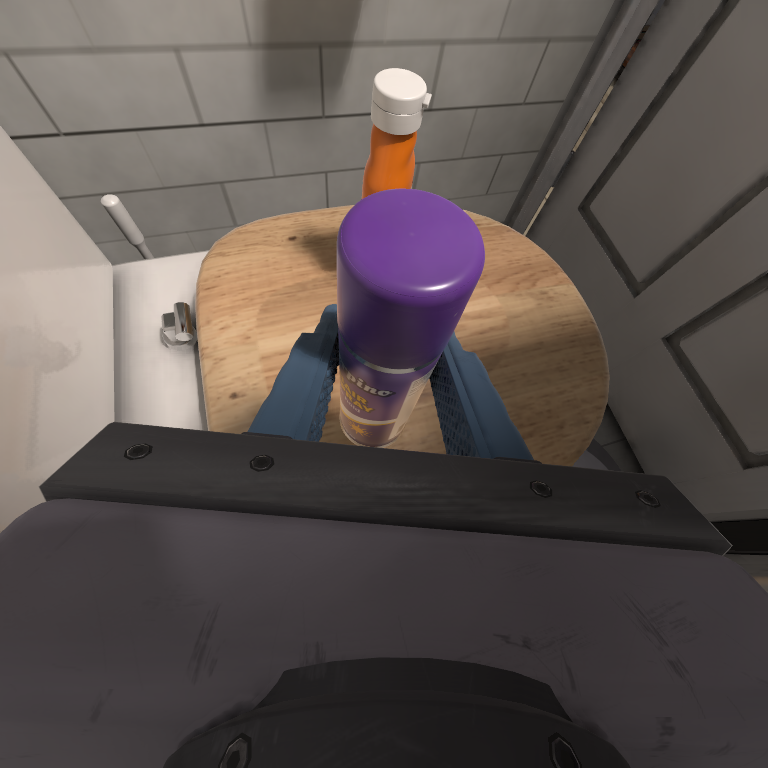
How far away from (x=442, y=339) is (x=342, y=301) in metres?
0.037

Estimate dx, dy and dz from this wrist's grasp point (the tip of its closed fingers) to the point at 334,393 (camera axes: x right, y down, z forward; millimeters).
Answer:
(-50, 40, 142)

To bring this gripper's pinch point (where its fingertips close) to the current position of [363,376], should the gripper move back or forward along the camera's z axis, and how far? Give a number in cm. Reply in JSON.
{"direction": "back", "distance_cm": 5.7}

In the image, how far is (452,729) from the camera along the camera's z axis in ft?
0.110

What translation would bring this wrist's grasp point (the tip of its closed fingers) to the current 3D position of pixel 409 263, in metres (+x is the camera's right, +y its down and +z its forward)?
(0.006, -0.003, -0.105)

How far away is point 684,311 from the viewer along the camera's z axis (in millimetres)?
674

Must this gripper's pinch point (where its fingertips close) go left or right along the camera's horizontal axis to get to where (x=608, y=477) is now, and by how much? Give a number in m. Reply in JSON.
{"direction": "right", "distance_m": 0.050}

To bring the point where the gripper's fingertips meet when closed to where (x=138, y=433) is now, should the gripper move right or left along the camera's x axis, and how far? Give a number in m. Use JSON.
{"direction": "left", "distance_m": 0.053}

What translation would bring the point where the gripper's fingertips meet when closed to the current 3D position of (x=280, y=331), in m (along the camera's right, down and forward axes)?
(-0.109, -0.024, 0.164)

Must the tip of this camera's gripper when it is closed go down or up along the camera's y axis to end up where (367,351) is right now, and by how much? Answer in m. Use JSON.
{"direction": "down", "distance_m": 0.019}

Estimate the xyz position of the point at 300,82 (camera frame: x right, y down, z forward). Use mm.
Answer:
(-133, -479, 565)

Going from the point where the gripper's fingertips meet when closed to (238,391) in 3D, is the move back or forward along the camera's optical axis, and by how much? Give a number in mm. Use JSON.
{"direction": "forward", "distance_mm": 134}

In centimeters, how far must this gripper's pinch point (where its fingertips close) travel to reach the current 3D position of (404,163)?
16.8

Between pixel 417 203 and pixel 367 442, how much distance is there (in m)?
0.156

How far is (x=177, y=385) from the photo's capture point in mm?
387

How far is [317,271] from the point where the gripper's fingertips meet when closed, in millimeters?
237

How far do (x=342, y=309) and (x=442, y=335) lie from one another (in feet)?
0.116

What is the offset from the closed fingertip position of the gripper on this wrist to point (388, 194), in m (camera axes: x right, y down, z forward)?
(0.000, -0.029, -0.094)

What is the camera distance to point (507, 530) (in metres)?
0.066

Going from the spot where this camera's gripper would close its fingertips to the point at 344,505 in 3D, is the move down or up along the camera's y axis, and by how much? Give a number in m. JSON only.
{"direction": "down", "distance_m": 0.053}
